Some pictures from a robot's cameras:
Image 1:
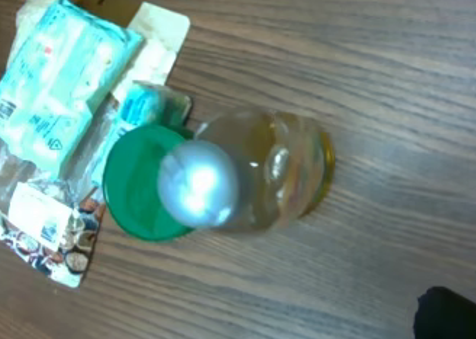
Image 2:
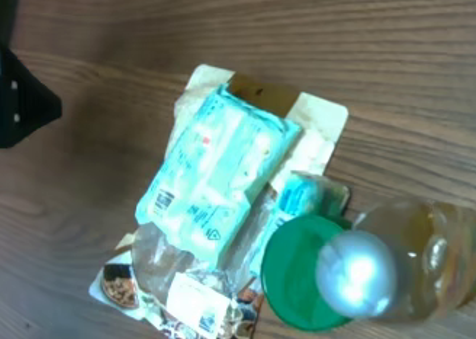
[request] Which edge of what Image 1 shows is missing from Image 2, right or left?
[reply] right
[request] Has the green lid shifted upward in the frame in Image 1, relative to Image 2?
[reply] yes
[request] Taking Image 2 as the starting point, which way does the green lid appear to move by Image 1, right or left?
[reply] left
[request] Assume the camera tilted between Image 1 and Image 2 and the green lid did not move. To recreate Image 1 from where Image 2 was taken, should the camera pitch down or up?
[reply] down
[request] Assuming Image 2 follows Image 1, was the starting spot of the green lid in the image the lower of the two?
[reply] no
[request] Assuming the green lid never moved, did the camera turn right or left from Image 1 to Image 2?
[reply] left
